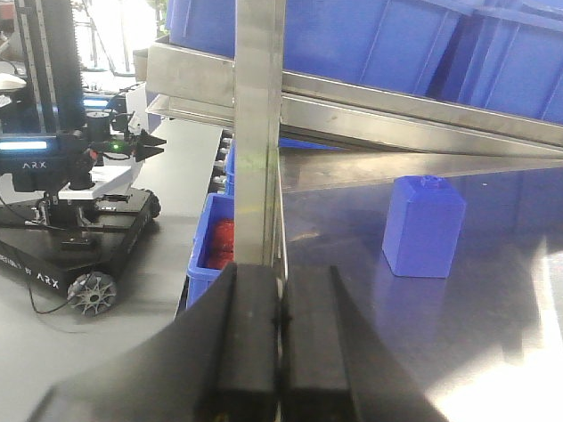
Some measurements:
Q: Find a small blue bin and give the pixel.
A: (x=201, y=255)
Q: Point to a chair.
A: no chair in this image
